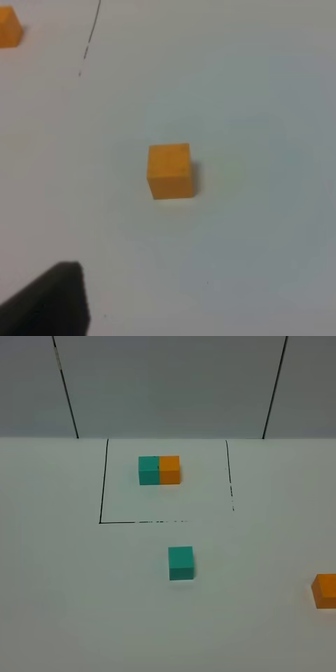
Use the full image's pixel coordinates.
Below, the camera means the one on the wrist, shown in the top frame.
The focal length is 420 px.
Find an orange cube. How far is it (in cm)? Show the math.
Position in the image: (169, 171)
Endpoints: (168, 144), (171, 198)
Span in the image = √((171 − 168)² + (198 − 144)²) = 54 px
Actual span ≈ 5.2 cm
Distance = focal length × actual span ÷ span in the image = 420 × 5.2 ÷ 54 = 40.4 cm
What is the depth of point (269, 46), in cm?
55.2
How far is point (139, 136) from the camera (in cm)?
46.1
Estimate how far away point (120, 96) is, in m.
0.502
